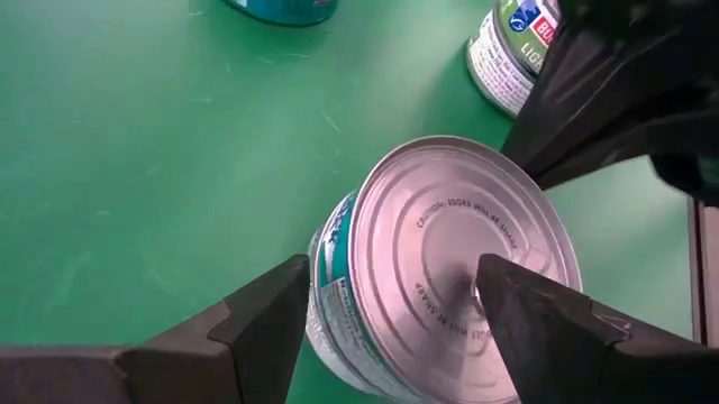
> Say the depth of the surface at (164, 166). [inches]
5.7 inches or so.
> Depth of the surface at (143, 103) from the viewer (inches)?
Looks like 5.9 inches.
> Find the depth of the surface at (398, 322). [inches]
3.7 inches.
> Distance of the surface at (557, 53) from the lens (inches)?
Approximately 5.8 inches.
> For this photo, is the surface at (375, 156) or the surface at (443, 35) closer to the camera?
The surface at (375, 156), I think.
